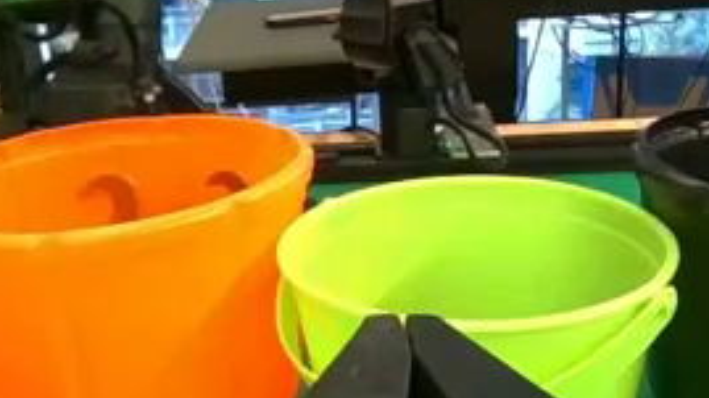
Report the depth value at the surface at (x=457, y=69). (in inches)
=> Approximately 30.0 inches.
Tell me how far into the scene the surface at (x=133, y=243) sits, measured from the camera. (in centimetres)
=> Approximately 29.6 centimetres.
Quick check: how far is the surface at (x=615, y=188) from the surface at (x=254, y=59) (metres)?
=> Approximately 0.547 metres.
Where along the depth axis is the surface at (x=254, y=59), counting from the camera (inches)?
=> Approximately 43.4 inches.
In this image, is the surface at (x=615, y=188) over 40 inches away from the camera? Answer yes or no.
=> No.
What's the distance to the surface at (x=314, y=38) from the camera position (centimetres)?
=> Approximately 119.8 centimetres.
